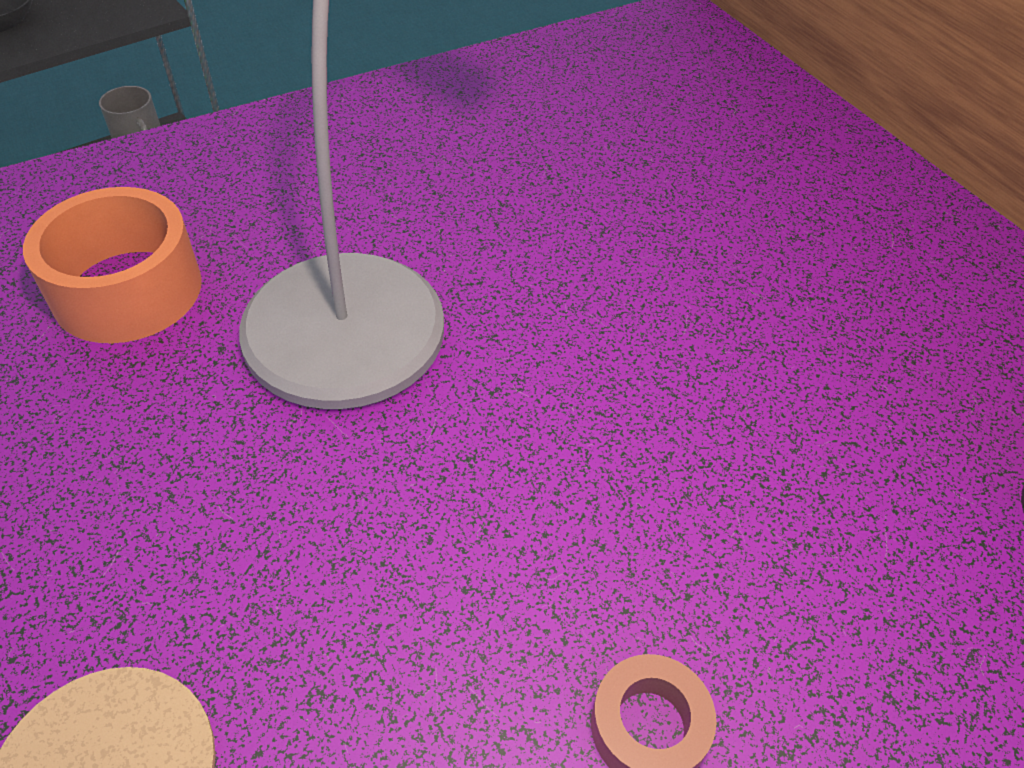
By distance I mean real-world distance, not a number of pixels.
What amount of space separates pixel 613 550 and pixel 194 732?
0.221 metres

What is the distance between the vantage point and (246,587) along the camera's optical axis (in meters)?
0.455

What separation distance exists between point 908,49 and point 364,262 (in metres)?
0.449

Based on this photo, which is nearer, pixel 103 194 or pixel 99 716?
pixel 99 716

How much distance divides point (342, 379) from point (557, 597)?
0.585 feet

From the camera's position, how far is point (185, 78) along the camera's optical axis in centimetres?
242.2

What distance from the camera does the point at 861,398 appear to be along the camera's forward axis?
546 millimetres

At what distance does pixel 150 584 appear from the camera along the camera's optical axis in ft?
1.492

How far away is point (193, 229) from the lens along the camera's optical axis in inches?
24.79

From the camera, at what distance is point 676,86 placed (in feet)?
2.504

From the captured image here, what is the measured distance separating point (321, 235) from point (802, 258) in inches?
13.35

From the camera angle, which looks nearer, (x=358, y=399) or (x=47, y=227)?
(x=358, y=399)

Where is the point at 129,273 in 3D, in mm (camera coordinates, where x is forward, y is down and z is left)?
(531, -66, 228)

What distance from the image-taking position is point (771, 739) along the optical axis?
16.26 inches

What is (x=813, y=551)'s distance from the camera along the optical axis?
477mm

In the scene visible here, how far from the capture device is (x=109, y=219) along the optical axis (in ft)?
1.931

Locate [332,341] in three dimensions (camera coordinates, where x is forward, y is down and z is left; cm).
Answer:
(54.1, -2.6, 10.9)

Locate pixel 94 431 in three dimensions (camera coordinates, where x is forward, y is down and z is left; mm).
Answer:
(515, 27, 241)

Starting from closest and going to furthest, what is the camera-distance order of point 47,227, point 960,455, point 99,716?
point 99,716, point 960,455, point 47,227

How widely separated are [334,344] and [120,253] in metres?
0.188

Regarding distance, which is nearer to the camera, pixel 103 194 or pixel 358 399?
pixel 358 399

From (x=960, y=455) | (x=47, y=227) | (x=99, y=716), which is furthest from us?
(x=47, y=227)

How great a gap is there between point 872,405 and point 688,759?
25.9 centimetres
